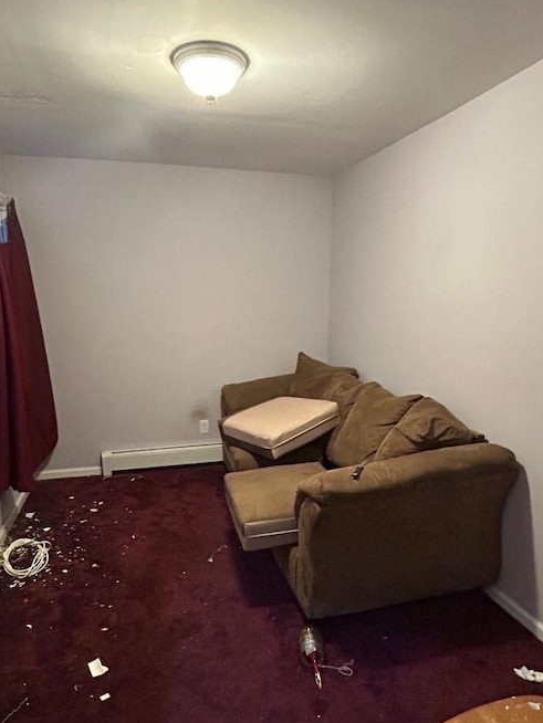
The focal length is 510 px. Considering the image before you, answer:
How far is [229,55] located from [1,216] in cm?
206

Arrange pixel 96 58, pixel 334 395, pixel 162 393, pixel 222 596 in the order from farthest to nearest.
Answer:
1. pixel 162 393
2. pixel 334 395
3. pixel 222 596
4. pixel 96 58

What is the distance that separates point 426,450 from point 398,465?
236 millimetres

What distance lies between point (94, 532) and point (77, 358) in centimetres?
134

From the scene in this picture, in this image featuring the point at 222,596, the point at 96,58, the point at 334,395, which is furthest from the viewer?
the point at 334,395

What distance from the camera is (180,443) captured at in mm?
4034

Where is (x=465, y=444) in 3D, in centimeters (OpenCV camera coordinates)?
(87, 38, 227)

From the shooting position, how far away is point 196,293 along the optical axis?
390 centimetres

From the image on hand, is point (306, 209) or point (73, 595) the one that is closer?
point (73, 595)

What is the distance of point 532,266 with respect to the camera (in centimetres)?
207

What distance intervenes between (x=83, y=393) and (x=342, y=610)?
99.6 inches

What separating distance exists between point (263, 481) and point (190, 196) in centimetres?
226

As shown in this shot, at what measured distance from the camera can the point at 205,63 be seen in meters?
1.90

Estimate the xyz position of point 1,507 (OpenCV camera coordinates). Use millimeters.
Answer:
(-1592, 867, 2914)

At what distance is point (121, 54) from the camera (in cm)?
193

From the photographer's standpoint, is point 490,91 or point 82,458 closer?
point 490,91

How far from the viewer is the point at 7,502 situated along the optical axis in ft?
9.94

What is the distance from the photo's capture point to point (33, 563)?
2654 mm

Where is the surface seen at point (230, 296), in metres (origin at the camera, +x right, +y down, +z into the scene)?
(-0.32, -0.50, 3.98)

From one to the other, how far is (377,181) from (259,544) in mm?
2379

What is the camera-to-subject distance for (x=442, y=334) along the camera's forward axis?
265 centimetres

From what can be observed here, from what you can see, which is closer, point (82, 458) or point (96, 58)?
point (96, 58)

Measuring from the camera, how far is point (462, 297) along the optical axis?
2.50 metres
